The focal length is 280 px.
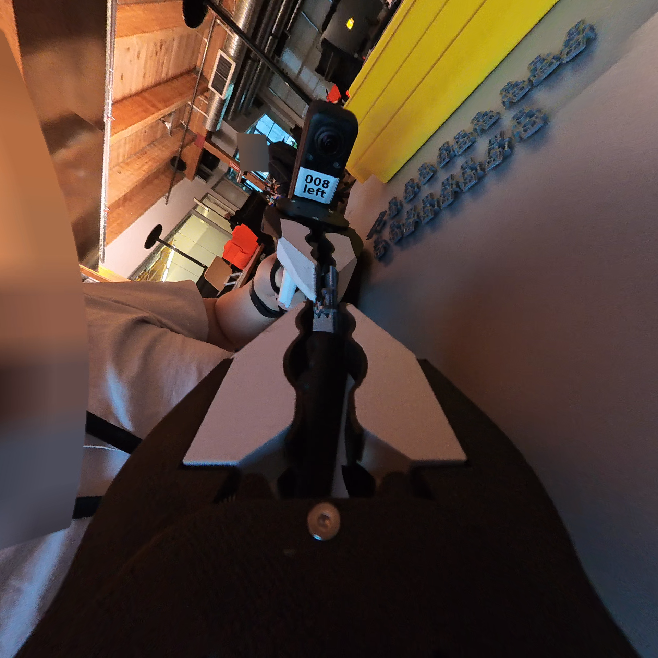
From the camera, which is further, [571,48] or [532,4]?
[532,4]

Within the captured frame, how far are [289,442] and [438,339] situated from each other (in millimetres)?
121

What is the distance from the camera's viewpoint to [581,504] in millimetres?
82

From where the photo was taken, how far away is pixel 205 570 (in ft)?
0.145

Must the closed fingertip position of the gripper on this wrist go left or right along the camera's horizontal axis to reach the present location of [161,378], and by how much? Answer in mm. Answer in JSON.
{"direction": "left", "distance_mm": 188}

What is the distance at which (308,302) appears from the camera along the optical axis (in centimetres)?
13.3

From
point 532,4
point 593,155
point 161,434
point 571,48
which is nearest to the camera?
point 161,434

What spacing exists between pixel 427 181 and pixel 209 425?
0.991 ft

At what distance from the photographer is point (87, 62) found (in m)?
2.539

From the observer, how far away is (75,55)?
8.053 ft

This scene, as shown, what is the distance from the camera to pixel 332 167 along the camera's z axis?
258mm

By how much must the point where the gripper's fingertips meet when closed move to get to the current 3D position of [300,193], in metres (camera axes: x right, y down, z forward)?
(-0.027, -0.125, 0.128)

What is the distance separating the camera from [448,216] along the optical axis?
8.61 inches

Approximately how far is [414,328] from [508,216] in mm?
86

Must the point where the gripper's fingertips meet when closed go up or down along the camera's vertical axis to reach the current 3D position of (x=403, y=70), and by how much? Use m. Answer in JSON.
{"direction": "up", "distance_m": 0.254}

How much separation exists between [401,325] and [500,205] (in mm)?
98

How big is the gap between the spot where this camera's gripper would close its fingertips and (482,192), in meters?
0.147

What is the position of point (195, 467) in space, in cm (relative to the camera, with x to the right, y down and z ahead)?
(-3.0, 3.2, 6.3)

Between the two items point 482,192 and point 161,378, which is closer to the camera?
point 482,192

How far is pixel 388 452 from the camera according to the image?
0.218 feet

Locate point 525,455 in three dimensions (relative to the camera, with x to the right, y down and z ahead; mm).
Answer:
(71, 46, 100)

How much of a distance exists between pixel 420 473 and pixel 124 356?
351 mm

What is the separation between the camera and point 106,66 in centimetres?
259.6

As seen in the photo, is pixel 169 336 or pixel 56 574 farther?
pixel 169 336

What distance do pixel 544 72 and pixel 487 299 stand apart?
182mm

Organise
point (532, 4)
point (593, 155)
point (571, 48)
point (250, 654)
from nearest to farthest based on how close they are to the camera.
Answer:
point (250, 654) → point (593, 155) → point (571, 48) → point (532, 4)

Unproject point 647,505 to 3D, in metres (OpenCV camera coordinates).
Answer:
(0.084, 0.046, 0.073)
